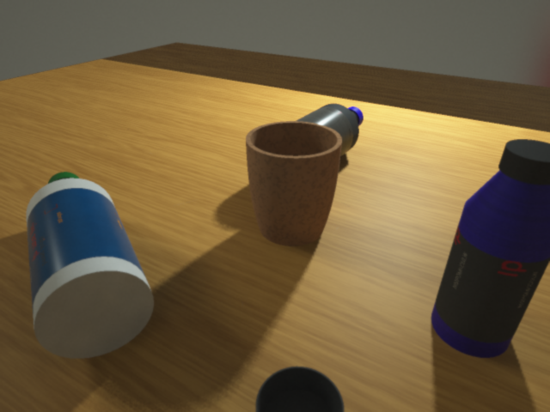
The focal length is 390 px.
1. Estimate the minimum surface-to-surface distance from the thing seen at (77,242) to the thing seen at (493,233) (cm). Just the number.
19.3
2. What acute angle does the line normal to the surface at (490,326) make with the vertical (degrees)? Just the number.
90
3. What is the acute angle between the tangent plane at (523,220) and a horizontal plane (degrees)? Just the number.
65
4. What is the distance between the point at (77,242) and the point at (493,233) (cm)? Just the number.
25.0
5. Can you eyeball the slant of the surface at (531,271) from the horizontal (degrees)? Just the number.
90
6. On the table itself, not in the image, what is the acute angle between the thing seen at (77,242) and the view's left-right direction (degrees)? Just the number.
60
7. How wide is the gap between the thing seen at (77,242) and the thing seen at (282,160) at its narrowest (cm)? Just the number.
10.9
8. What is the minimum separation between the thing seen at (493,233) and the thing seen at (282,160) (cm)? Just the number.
10.8
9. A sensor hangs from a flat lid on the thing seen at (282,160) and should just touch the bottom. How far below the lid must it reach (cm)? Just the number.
9.1
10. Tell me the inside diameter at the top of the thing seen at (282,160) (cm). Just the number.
7.5
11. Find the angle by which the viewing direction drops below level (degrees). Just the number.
32
